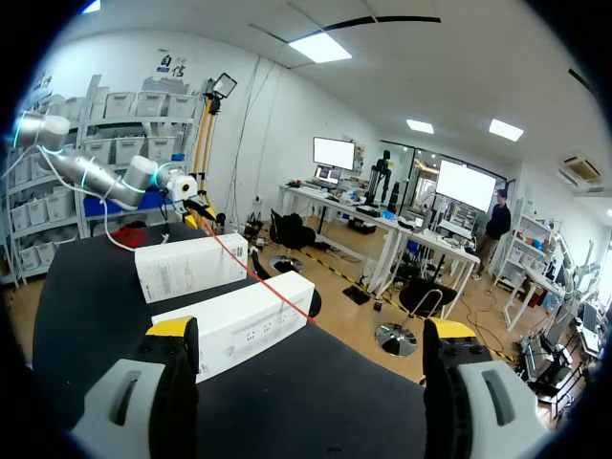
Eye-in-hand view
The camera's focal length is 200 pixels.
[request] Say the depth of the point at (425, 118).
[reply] Roughly 3.1 m.
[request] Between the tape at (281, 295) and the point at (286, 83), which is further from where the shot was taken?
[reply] The point at (286, 83).
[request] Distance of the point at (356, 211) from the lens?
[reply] Roughly 1.9 m.
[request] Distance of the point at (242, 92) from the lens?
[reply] Roughly 2.1 m.
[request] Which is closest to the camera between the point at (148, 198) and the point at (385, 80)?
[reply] The point at (148, 198).
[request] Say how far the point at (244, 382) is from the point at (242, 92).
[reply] Roughly 2.9 m.
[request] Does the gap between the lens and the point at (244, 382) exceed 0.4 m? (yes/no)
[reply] No.
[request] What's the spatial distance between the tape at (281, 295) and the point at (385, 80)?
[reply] Roughly 3.2 m.
